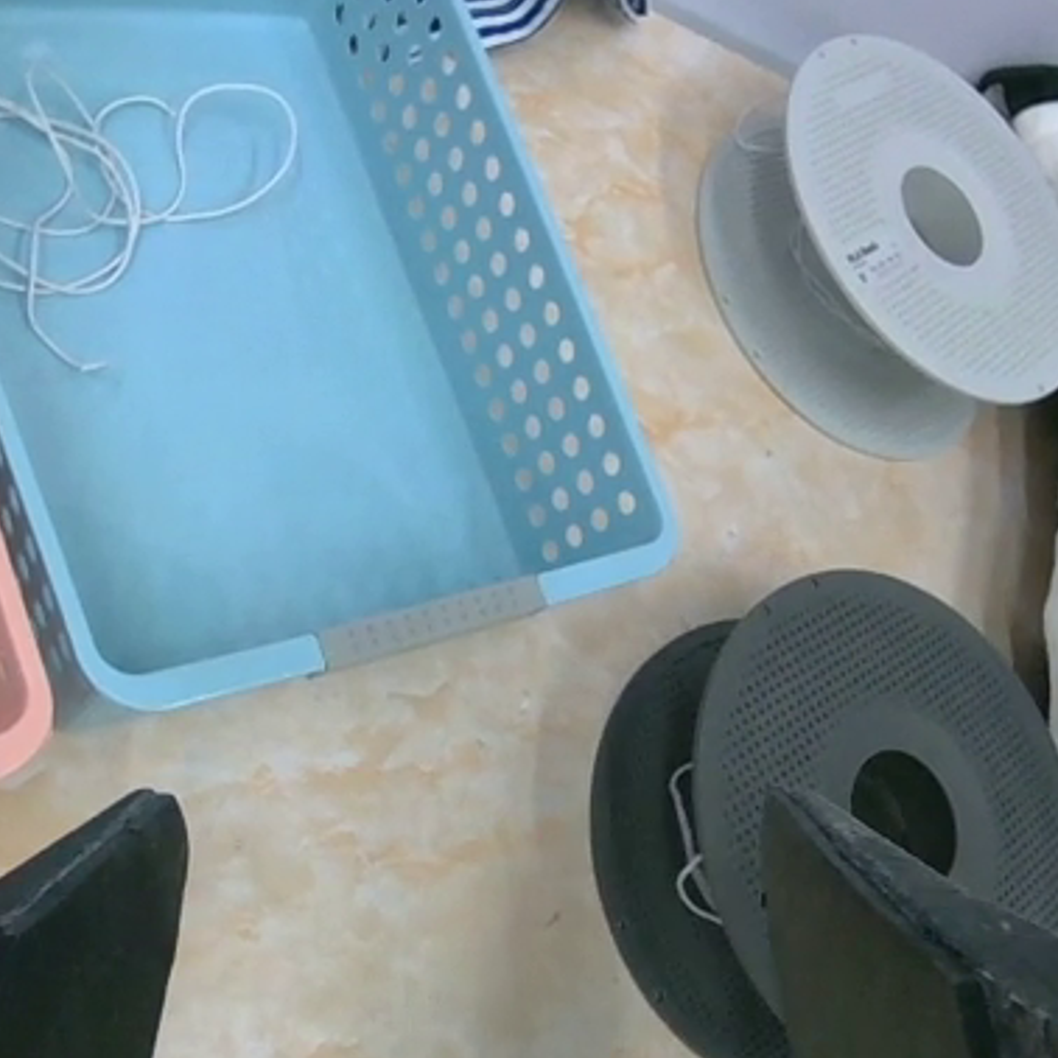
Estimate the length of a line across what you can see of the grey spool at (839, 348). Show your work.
Real size ≈ 18.4 cm
Opposite edges: (709, 162), (916, 458)
Size in pixels = √((916 - 709)² + (458 - 162)²) = 361 px
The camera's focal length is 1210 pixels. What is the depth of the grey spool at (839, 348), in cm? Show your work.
Distance = focal length × real size / size in pixels = 1210 × 18.4 / 361 = 61.7 cm
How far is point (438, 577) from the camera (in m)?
0.46
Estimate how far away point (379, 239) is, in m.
0.49
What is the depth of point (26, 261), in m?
0.42
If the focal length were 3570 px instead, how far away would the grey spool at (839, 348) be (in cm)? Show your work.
Distance = focal length × real size / size in pixels = 3570 × 18.4 / 361 = 182.0 cm
